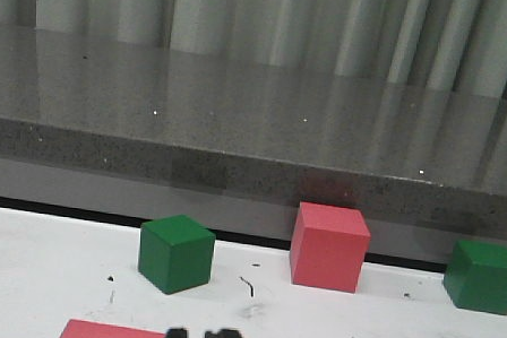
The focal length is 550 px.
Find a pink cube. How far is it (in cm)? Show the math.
Pixel: (329, 240)
Edge pixels: (323, 288), (335, 207)
Span in the image = sqrt((335 - 323)**2 + (288 - 207)**2) = 82 px
Actual span ~ 8.0 cm
Depth = focal length * actual span / span in the image = 550 * 8.0 / 82 = 53.7 cm
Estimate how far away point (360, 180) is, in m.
0.548
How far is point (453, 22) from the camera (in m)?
1.075
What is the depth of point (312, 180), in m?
0.553
